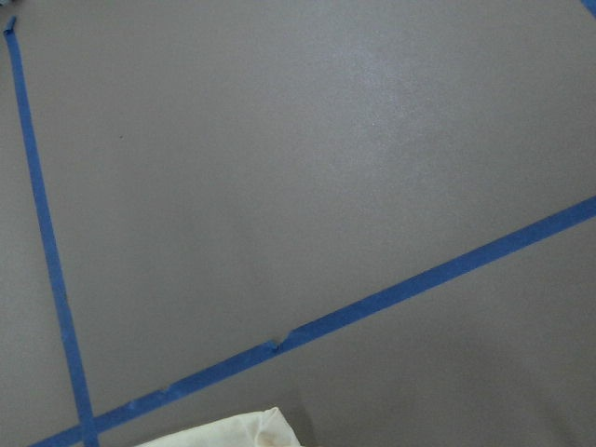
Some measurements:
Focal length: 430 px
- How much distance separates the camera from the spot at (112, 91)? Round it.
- 0.34 metres.
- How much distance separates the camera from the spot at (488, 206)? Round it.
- 0.25 metres.
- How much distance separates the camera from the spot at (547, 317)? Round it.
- 0.23 metres.
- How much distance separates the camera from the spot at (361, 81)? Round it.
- 0.29 metres.
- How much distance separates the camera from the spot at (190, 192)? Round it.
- 0.30 metres.
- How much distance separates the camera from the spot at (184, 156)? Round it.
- 0.31 metres.
